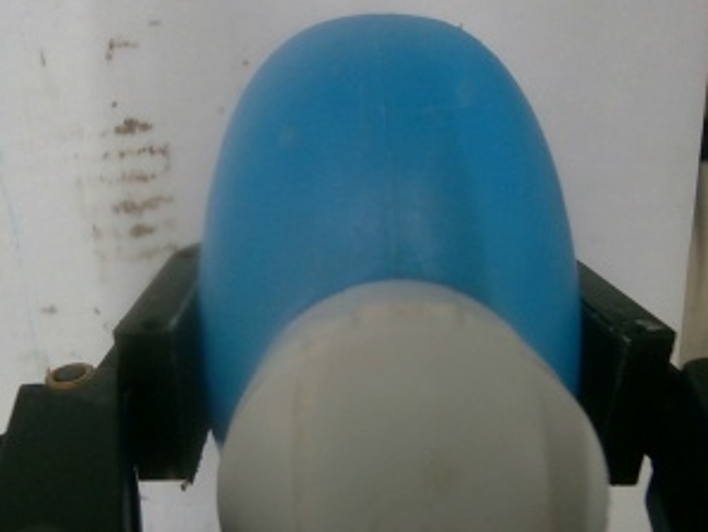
Not the pixel distance, the real one: how far is the spot at pixel 697,308 from the spot at pixel 692,94?
Answer:
20.1 cm
distance the spot at pixel 141,397 and the spot at pixel 101,418
Answer:
1.1 cm
What is the distance between the spot at pixel 91,344 and the spot at pixel 156,120, measured point to point?
Answer:
10.9 cm
In this image, which is closer: the spot at pixel 101,411 or the spot at pixel 91,344?
Answer:
the spot at pixel 101,411
how about the spot at pixel 141,397, is it farther than 3 cm from the camera
Answer:
yep
How far from the camera would you say the spot at pixel 697,308 is?
Answer:
36.4 cm
